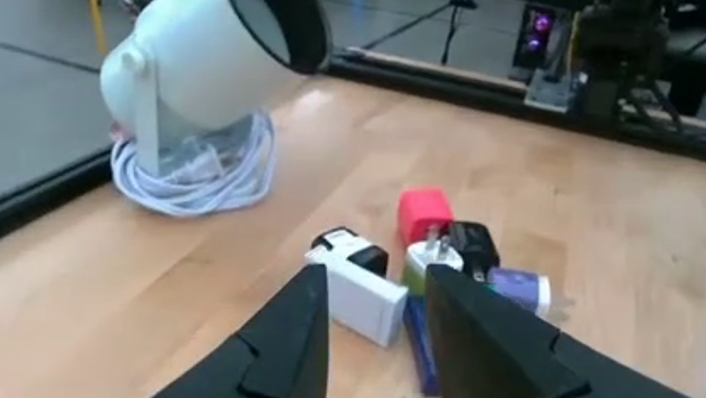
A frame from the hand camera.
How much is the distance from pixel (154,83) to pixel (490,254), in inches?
9.7
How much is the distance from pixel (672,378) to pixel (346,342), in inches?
7.4
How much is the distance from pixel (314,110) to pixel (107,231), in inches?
12.2
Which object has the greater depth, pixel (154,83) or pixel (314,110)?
pixel (314,110)
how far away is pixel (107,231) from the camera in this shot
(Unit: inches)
14.7
